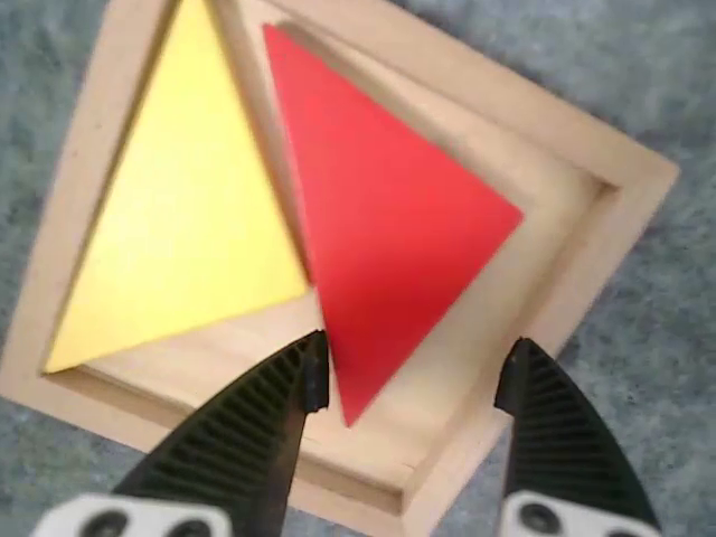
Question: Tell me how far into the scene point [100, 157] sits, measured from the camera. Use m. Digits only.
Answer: 0.110

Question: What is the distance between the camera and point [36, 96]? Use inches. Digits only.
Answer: 4.5

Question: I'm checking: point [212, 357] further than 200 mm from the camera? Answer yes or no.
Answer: No

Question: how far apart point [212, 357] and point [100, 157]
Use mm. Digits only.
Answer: 56

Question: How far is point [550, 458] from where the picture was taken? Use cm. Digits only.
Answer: 8.6

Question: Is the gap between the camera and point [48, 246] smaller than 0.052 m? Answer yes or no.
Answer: No

